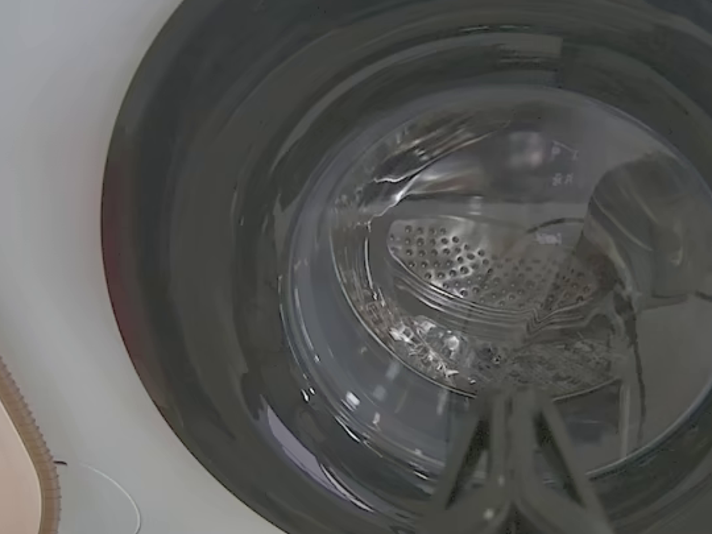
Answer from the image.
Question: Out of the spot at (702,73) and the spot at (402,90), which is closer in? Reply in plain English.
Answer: I'd say the spot at (702,73).

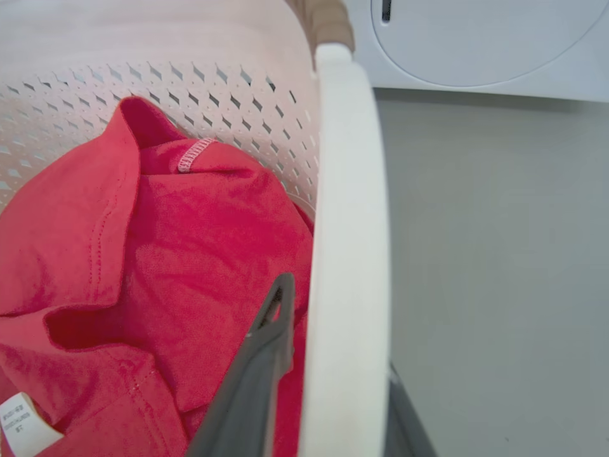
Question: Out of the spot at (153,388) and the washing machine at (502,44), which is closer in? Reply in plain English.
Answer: I'd say the spot at (153,388).

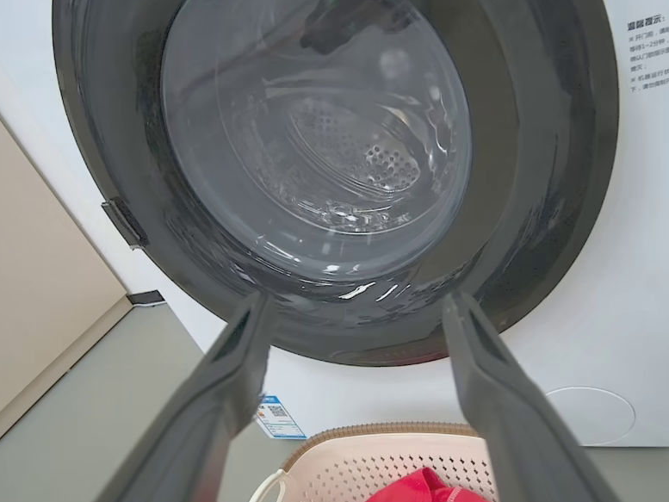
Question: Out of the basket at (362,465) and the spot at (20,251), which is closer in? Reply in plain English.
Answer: I'd say the basket at (362,465).

